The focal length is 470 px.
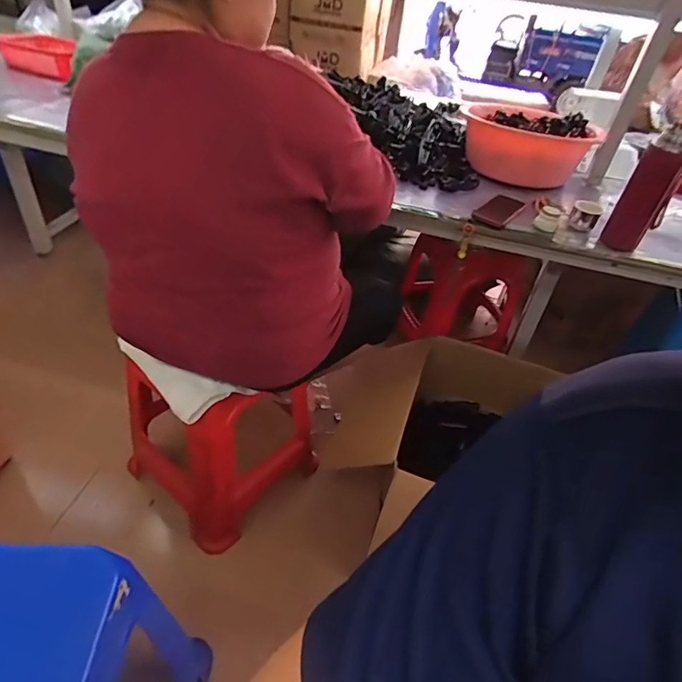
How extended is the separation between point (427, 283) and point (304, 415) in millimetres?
865

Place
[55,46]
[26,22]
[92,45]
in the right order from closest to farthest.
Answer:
1. [92,45]
2. [55,46]
3. [26,22]

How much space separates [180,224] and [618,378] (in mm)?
587

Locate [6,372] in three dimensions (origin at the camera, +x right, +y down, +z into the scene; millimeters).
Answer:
(-1059, 101, 1487)

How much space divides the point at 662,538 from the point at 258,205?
56.3 centimetres

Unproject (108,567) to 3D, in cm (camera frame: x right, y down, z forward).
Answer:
(-29.5, 28.7, 59.6)

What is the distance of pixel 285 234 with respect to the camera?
0.67 metres

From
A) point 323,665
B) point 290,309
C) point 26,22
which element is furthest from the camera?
point 26,22

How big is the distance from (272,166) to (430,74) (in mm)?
2263

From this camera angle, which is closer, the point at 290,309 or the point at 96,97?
the point at 96,97

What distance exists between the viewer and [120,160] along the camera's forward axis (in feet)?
2.10

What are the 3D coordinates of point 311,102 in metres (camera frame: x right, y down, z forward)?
(-0.040, -0.321, 0.629)

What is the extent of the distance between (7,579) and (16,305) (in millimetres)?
1776

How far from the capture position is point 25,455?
5.390ft

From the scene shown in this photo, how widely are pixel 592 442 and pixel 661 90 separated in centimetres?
146.6

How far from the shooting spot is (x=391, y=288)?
110.1 cm

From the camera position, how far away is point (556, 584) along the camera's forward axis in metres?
0.19

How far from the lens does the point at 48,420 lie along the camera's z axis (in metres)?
1.61

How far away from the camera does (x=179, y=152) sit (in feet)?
1.96

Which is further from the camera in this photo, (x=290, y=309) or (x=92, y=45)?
(x=92, y=45)

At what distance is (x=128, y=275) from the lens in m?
0.75

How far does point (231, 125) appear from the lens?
0.58 m

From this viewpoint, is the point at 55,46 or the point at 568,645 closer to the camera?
the point at 568,645
